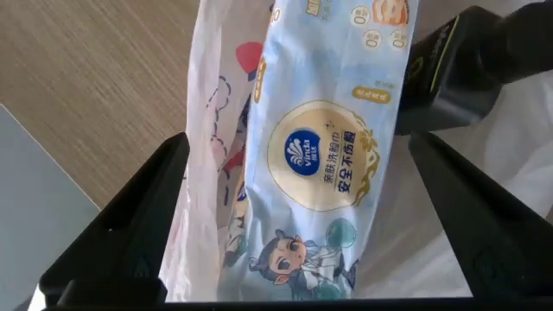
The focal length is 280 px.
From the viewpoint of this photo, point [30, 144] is 242mm away.
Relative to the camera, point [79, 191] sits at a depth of 245mm.
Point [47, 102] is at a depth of 242mm.
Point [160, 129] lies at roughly 250mm from the camera.
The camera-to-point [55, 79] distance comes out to 242mm.
